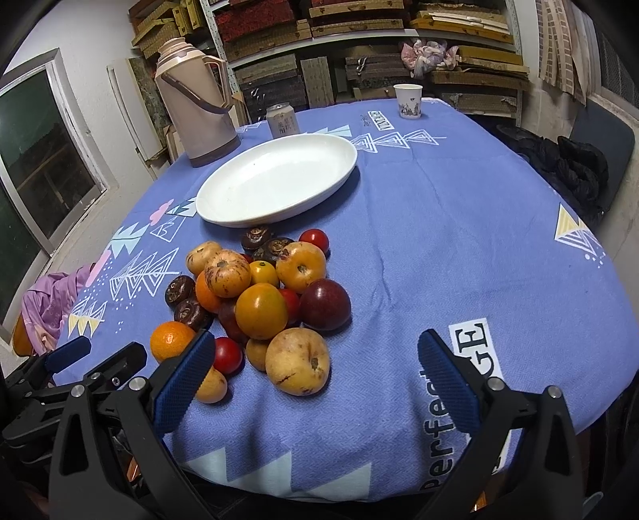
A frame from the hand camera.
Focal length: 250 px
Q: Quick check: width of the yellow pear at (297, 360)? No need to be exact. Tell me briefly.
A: Close to 4 cm.
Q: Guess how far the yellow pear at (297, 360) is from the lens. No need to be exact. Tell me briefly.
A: 14 cm from the camera.
